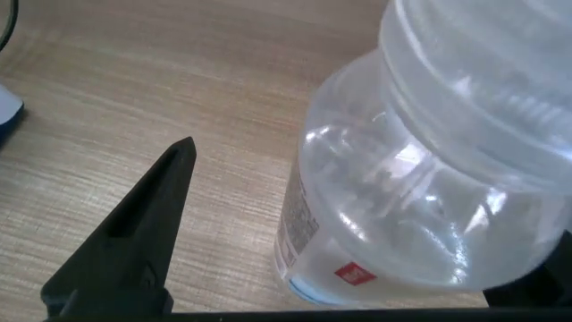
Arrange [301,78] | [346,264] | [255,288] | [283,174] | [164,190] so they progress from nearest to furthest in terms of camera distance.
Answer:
[346,264] → [164,190] → [255,288] → [283,174] → [301,78]

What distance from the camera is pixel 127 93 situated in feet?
0.863

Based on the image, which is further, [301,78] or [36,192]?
[301,78]

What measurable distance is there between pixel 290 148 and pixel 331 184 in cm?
19.1

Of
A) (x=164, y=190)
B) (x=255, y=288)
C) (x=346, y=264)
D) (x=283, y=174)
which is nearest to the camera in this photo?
(x=346, y=264)

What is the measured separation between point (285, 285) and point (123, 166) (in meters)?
0.152

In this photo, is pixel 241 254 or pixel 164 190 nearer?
pixel 164 190

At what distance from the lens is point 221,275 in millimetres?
196

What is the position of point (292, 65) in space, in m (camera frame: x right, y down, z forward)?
(0.009, -0.099, 0.305)

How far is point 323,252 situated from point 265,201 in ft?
0.510

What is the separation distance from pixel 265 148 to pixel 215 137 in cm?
4.4

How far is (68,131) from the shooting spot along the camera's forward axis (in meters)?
0.236

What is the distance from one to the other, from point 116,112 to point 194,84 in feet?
0.236

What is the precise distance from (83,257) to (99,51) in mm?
289

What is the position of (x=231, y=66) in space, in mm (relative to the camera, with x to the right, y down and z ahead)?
(-54, -95, 295)

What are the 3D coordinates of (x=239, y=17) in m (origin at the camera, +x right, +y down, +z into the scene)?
(-0.053, -0.168, 0.341)

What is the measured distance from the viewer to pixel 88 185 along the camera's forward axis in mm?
215

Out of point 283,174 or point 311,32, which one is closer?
point 283,174

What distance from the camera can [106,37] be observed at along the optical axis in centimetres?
29.9

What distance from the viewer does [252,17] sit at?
34.4 cm

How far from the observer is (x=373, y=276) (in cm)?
6.2

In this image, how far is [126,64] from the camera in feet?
0.923

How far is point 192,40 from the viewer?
0.310 m
